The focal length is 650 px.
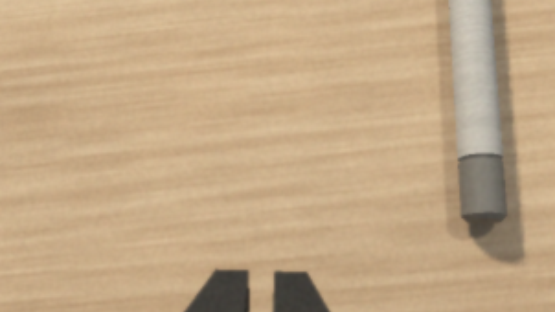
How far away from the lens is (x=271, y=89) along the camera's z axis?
0.476ft

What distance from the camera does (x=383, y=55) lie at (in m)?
0.145

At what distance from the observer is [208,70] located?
0.484 ft

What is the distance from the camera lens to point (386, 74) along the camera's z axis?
0.143 metres

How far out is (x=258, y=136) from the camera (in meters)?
0.142

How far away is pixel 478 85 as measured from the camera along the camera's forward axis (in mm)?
132

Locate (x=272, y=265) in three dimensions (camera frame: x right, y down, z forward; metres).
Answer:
(-0.001, 0.022, 0.135)

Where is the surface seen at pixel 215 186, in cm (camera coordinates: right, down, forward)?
(-1.3, 0.6, 14.0)

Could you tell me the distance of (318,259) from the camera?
0.134 m

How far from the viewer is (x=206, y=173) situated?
14.1cm
